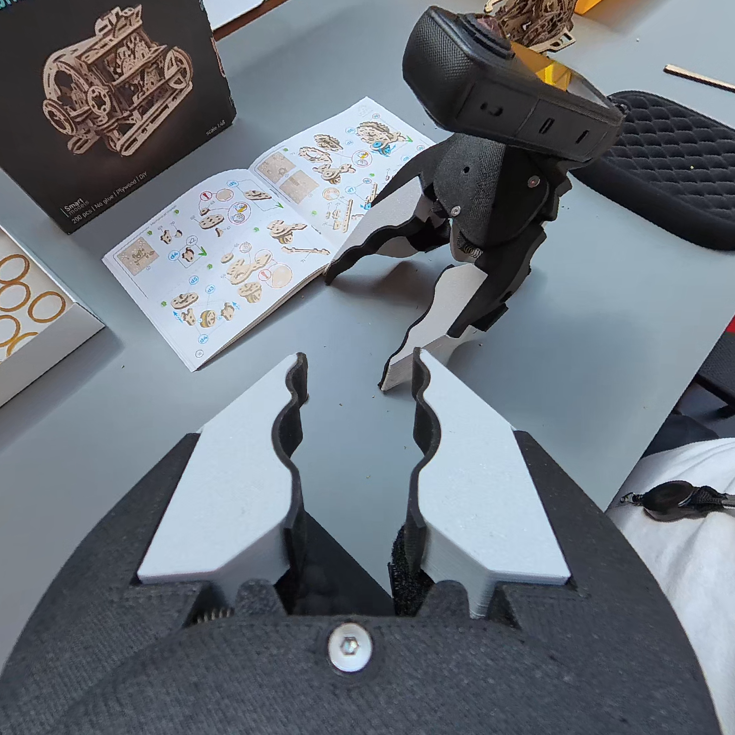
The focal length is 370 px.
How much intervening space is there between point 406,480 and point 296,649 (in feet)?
0.66

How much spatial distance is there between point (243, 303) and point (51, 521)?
192 millimetres

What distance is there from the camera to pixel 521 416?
0.857 ft

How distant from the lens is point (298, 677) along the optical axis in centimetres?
4.5

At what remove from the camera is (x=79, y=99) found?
0.28m

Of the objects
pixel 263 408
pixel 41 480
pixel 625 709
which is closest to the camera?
pixel 625 709

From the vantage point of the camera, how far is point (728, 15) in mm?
457

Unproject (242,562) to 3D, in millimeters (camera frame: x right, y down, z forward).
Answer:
(-22, 34, 63)

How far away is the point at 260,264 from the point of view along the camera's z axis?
30.2 centimetres

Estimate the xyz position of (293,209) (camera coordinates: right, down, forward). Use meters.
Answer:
(-0.066, -0.140, 0.339)

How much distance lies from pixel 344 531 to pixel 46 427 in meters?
0.22

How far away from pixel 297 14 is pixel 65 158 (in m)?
0.34

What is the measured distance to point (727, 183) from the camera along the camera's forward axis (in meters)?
0.32

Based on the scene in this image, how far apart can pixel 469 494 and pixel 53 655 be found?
7.2cm

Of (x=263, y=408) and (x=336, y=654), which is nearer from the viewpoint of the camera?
(x=336, y=654)

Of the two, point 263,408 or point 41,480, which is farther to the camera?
point 41,480

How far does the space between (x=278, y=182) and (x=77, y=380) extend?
0.766 feet

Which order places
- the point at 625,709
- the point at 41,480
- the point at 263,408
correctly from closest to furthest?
the point at 625,709
the point at 263,408
the point at 41,480

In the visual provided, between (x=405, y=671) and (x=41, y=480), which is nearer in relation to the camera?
(x=405, y=671)

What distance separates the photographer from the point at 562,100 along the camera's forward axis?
0.16m

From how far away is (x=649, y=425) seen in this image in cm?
25.8

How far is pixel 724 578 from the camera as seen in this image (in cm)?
18.5

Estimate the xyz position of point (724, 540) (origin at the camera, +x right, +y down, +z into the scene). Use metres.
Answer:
(0.191, 0.093, 0.197)
